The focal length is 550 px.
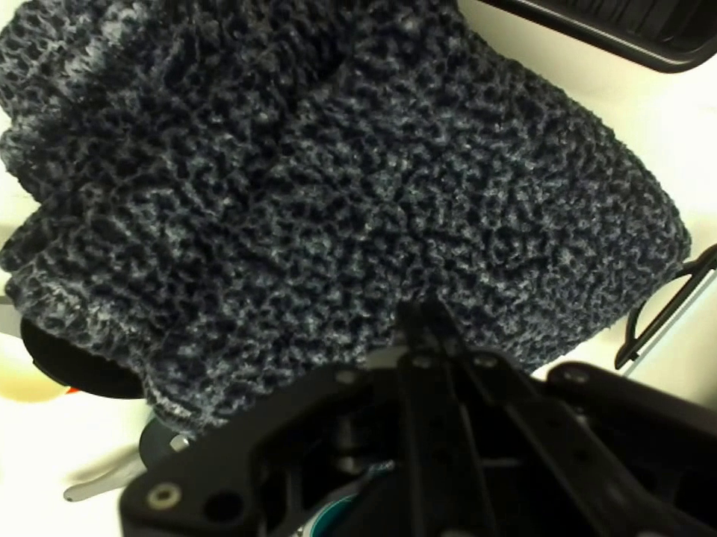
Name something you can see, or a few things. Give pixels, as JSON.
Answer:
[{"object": "black pan", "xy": [79, 366]}]

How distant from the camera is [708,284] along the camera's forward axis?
1.584 ft

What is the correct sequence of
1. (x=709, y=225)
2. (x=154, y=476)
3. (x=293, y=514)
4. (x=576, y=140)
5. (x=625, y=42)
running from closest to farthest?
(x=154, y=476)
(x=293, y=514)
(x=576, y=140)
(x=625, y=42)
(x=709, y=225)

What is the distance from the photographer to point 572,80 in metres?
0.39

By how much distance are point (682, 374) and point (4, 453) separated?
0.65m

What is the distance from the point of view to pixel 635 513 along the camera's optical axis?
0.08m

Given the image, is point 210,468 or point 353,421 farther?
point 353,421

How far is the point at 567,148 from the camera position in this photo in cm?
29.8

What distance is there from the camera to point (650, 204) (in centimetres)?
32.5

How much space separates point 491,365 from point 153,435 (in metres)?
0.44

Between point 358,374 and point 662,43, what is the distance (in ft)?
1.18

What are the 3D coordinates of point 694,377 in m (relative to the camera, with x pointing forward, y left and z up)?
(0.552, -0.321, -0.104)

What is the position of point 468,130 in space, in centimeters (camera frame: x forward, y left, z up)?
(28.3, -5.5, 7.0)

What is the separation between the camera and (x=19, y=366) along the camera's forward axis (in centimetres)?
43.9

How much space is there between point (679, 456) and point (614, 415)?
0.51 inches

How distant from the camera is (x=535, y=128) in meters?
0.29

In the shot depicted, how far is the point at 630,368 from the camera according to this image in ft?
1.69

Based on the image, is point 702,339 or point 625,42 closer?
point 625,42
